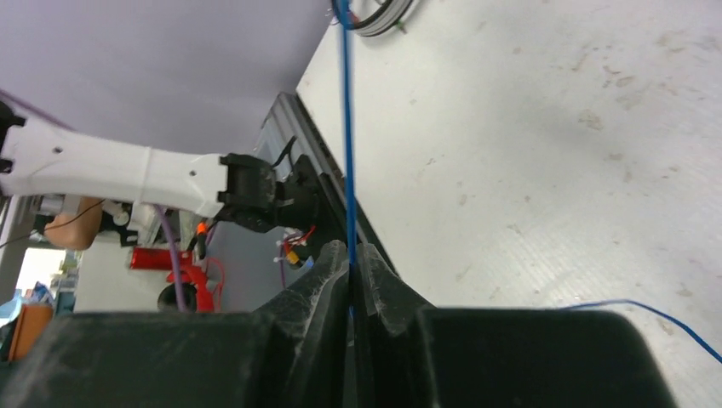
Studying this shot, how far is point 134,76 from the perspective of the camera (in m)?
0.60

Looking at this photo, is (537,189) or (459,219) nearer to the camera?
(537,189)

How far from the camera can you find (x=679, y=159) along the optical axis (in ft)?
0.76

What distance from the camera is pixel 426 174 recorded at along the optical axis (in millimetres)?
394

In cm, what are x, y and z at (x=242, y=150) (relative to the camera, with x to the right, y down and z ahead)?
(-24.3, -11.2, 77.4)

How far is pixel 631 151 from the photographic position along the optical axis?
251mm

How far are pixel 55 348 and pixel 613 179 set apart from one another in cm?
30.6

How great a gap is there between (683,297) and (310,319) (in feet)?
0.83

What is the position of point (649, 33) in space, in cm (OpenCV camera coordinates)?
(20.3, -11.9, 25.5)

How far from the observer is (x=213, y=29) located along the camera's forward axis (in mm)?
596

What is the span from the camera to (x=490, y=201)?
330 millimetres

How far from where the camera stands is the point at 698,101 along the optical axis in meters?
0.23

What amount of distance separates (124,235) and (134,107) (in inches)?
37.43

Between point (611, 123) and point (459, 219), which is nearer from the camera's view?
point (611, 123)

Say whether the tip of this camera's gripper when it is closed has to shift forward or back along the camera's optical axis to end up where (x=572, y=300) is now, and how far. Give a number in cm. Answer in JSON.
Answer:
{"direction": "forward", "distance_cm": 11.5}

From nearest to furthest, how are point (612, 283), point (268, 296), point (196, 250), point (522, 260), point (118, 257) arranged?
1. point (612, 283)
2. point (522, 260)
3. point (268, 296)
4. point (196, 250)
5. point (118, 257)

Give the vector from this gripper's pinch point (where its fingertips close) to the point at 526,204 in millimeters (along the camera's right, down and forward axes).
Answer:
(142, -17, 154)

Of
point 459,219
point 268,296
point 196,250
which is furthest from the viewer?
point 196,250

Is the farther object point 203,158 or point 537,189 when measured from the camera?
point 203,158

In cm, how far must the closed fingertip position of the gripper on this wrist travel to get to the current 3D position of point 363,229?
31.3

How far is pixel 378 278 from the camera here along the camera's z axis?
10.0cm

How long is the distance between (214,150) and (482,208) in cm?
59.0

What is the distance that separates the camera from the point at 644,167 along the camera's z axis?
24.4 centimetres

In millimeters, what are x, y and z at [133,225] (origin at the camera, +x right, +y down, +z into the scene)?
(-834, 83, 1360)

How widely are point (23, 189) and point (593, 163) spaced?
49.1 cm

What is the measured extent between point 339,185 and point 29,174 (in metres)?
0.33

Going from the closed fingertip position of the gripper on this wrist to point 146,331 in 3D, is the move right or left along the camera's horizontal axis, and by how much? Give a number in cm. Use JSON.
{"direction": "left", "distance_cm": 1.6}
